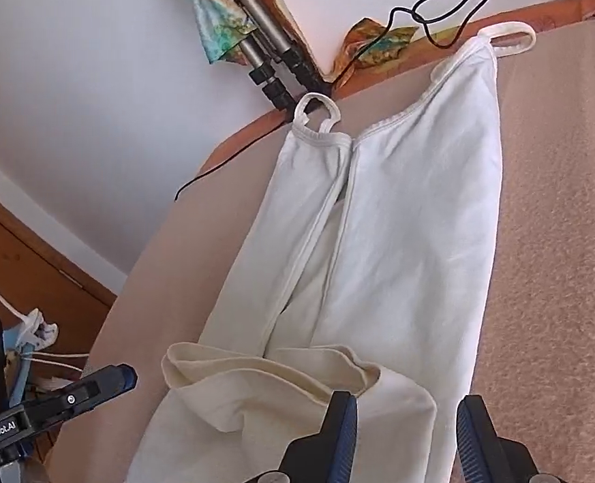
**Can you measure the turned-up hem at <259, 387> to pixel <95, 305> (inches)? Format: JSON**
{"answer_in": 69.6}

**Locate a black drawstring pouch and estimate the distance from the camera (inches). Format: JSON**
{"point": null, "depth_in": null}

